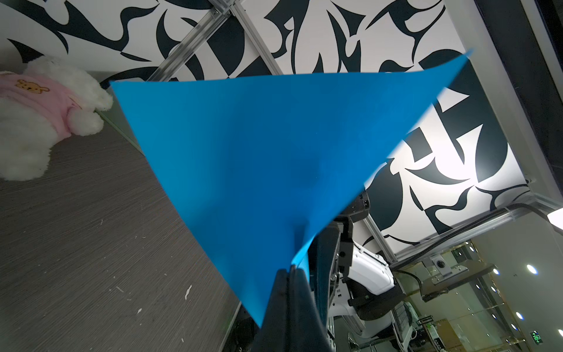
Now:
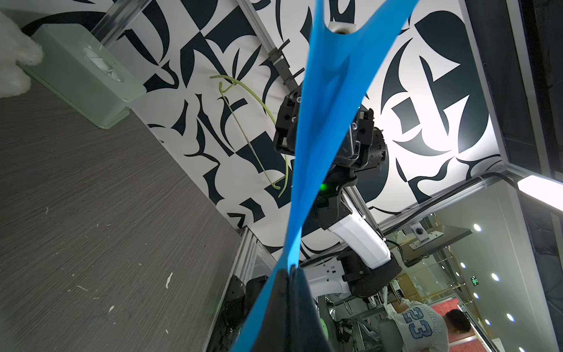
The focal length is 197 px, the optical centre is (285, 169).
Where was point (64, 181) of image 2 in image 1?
[116, 198]
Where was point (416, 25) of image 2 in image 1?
[420, 62]
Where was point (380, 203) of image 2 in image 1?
[396, 232]
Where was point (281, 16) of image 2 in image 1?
[295, 62]
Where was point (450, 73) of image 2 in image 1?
[459, 104]
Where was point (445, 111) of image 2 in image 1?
[458, 140]
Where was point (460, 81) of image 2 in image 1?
[471, 111]
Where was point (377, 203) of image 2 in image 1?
[393, 231]
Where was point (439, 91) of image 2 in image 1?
[450, 121]
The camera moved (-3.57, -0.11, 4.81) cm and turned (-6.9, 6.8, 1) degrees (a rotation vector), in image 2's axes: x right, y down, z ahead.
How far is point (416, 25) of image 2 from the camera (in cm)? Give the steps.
In image 1: (420, 62)
Lens distortion: small, but non-square pixels can throw off triangulation
Estimated depth ≈ 56.0 cm
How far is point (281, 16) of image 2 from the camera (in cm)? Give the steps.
In image 1: (295, 62)
Lens distortion: small, but non-square pixels can throw off triangulation
Estimated depth ≈ 56.8 cm
